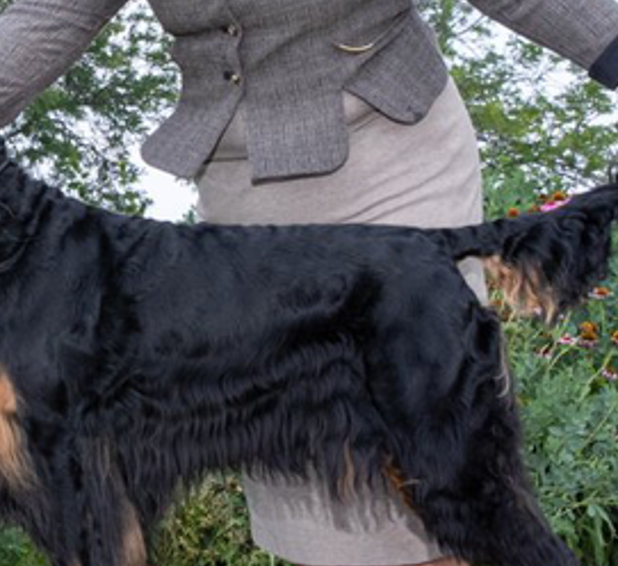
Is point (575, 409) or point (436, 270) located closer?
point (436, 270)

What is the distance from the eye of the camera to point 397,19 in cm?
312

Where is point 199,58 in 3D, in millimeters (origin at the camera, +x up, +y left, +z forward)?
(424, 206, 3145)

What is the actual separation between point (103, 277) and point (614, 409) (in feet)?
8.60

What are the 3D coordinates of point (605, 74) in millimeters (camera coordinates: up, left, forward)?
(358, -506, 2925)

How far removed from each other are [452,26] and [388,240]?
16.7 meters

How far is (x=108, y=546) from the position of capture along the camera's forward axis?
275cm

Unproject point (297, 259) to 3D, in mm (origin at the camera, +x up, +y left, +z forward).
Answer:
(41, 20, 2855)

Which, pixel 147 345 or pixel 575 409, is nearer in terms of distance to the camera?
pixel 147 345

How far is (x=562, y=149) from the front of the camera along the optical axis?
57.4 ft

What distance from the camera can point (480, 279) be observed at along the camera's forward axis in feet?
10.00

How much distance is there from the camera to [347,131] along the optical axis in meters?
3.09

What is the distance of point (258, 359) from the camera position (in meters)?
2.84

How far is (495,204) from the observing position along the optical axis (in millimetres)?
6084

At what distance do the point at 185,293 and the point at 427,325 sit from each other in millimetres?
410

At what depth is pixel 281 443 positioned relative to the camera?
113 inches

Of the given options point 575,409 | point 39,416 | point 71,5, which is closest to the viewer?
point 39,416

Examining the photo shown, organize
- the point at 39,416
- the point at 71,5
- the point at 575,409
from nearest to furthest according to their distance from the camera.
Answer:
1. the point at 39,416
2. the point at 71,5
3. the point at 575,409

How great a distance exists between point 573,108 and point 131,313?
1640 centimetres

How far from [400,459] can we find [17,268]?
716mm

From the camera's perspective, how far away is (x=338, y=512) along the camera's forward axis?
3118 mm

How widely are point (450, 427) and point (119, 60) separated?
42.2 ft

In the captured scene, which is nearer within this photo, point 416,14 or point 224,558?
point 416,14
